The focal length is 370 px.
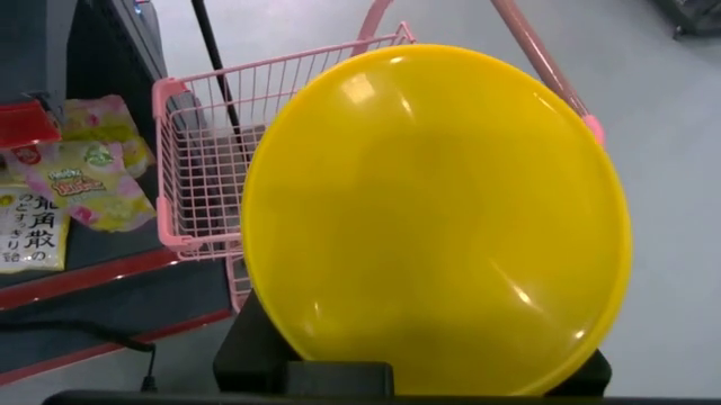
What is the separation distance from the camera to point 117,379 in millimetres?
1040

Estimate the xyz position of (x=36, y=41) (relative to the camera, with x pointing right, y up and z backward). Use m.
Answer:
(-0.326, 0.170, -0.372)

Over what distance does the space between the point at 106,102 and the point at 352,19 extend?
5.056 feet

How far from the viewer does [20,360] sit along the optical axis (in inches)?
37.91

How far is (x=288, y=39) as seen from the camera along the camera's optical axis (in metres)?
1.780

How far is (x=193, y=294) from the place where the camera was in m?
1.070

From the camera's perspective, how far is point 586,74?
74.60 inches

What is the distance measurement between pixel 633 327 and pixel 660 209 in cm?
58.0

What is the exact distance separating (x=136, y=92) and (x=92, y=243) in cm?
30.4

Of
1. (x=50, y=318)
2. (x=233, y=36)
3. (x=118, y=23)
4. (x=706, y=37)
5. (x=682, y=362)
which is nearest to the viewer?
(x=118, y=23)

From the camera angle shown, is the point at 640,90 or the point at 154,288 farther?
the point at 640,90

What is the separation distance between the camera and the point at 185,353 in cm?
109.2

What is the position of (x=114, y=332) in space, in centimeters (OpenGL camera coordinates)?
(-67.1, -34.6, -101.3)

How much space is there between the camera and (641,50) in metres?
2.029

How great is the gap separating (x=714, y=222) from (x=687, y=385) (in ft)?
2.495

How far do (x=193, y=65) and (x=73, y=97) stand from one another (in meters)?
1.089

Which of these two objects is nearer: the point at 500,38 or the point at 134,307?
the point at 134,307

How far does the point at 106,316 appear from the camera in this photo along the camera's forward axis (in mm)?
1021

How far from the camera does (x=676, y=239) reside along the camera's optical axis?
1.584 meters

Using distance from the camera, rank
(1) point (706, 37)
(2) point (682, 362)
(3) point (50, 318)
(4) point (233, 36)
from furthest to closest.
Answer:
(1) point (706, 37), (4) point (233, 36), (2) point (682, 362), (3) point (50, 318)

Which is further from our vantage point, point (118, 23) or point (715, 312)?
point (715, 312)

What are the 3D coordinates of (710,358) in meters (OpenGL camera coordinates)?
(1.360, -0.580, -1.414)

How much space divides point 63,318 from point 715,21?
3.252m
